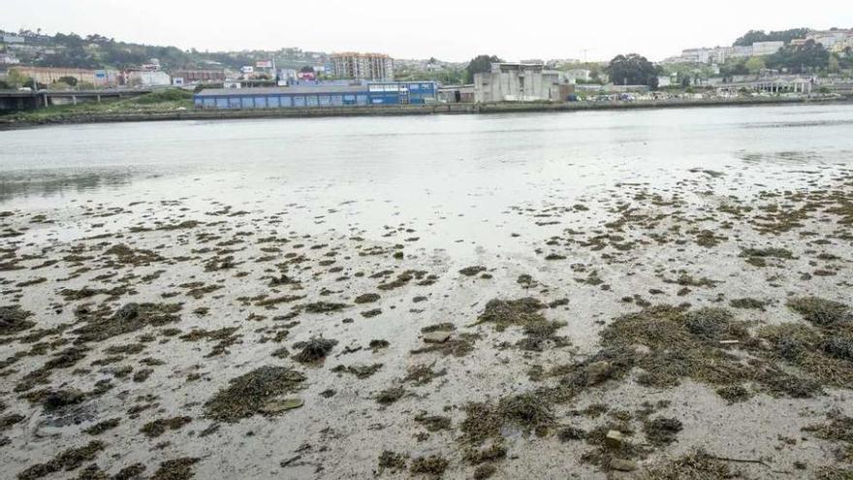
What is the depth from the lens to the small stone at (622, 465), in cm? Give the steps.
Opposite edges: (609, 463), (637, 467)
Actual size across the view: about 21.8 cm
Size in pixels = sqrt((637 - 609)^2 + (467 - 463)^2) = 28 px
Focal length: about 570 px
Distance from the camera = focal length * actual size / size in pixels = 570 * 21.8 / 28 = 443.8 cm
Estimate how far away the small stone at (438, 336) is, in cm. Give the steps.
Opposite edges: (423, 337), (450, 337)
Actual size across the view: about 34.1 cm
Size in pixels = 450 - 423 = 27 px
Distance from the camera = focal length * actual size / size in pixels = 570 * 34.1 / 27 = 719.9 cm
